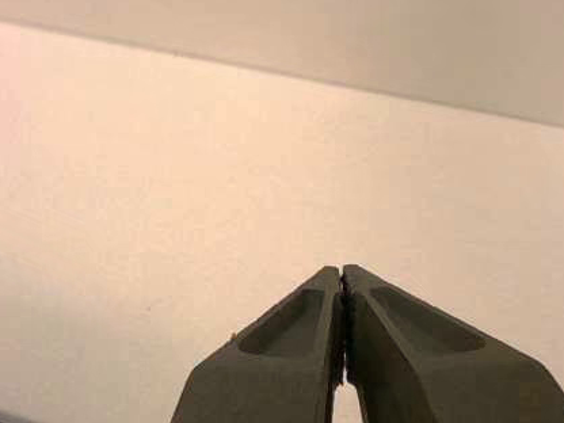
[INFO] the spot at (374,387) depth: 11.0 centimetres
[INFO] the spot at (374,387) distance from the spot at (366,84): 44.9 centimetres
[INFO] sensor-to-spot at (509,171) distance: 48.9 centimetres
